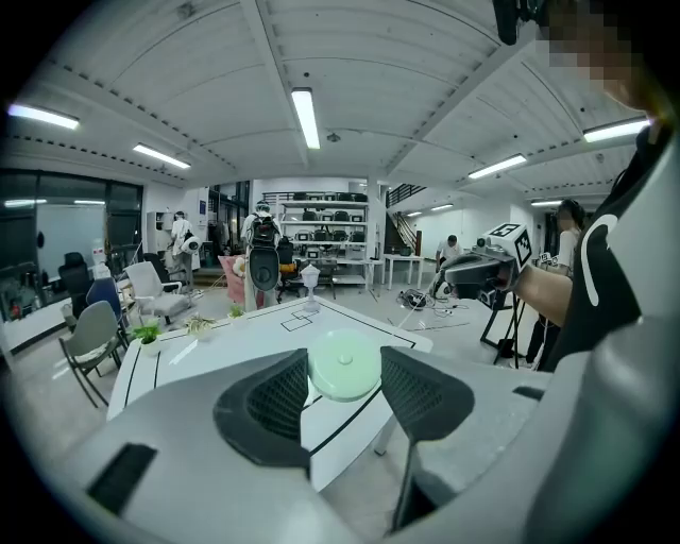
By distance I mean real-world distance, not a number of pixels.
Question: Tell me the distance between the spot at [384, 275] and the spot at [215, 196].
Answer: 6.80 meters

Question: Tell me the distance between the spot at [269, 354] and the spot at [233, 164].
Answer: 4.54 meters

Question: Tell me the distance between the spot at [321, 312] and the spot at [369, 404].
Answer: 0.43 meters

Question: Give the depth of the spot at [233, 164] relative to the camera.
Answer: 3.02 meters

